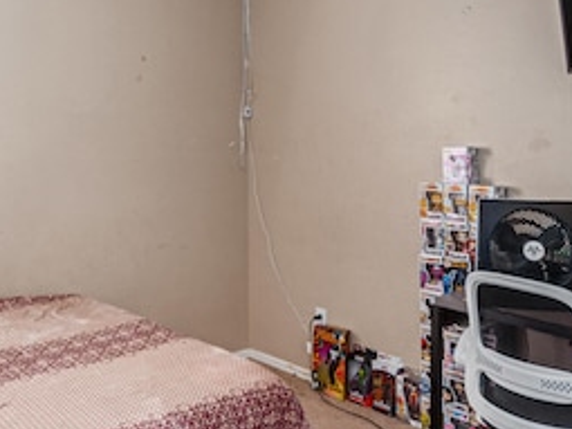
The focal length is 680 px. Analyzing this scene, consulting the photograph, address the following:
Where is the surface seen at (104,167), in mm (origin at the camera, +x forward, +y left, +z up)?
(3473, 960, 251)

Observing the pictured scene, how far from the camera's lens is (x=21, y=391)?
2101 mm

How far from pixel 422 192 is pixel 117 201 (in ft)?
5.11

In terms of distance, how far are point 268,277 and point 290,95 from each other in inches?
43.0

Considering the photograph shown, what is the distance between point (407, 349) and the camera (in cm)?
343

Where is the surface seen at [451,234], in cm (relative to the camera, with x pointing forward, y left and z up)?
(313, -72, -7)

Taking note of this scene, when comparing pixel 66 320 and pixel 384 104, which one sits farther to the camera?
pixel 384 104

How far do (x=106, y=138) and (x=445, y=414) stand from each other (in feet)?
6.85

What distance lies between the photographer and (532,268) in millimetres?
2421

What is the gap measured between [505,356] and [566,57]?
118cm

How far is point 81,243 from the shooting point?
3424mm

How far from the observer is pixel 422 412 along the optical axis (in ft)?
10.9

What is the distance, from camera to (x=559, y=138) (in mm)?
2837

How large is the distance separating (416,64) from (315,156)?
2.57 feet

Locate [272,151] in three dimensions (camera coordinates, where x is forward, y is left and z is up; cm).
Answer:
(397, 9, 38)

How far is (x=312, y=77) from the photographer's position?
3696mm

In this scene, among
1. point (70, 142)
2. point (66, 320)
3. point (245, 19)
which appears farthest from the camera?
point (245, 19)

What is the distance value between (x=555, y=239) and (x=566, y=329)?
0.36 metres

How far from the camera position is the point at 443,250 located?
3166 mm

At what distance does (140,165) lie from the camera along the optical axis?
11.9ft

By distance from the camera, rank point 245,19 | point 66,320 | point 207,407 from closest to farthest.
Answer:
point 207,407
point 66,320
point 245,19

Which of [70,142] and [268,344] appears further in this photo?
[268,344]
